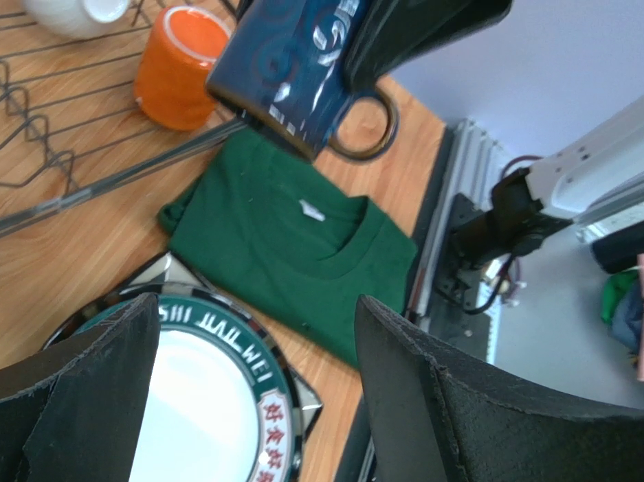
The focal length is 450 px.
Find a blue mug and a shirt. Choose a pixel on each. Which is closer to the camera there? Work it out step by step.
Blue mug: at (297, 62), depth: about 17.6 cm
Shirt: at (297, 247), depth: about 47.4 cm
Comparison: 17.6 < 47.4
Closer: blue mug
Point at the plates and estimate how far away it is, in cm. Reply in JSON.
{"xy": [225, 402], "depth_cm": 36.9}
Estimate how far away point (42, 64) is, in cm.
45.1
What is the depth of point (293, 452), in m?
0.36
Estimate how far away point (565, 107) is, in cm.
75.5
